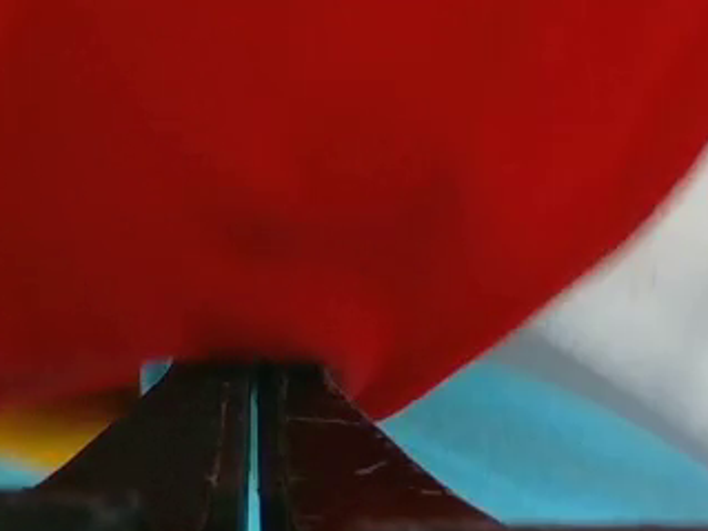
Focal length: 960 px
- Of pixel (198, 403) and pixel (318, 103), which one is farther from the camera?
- pixel (318, 103)
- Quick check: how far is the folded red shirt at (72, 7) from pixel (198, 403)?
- 8.5 cm
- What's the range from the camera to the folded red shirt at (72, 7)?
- 15.5 cm
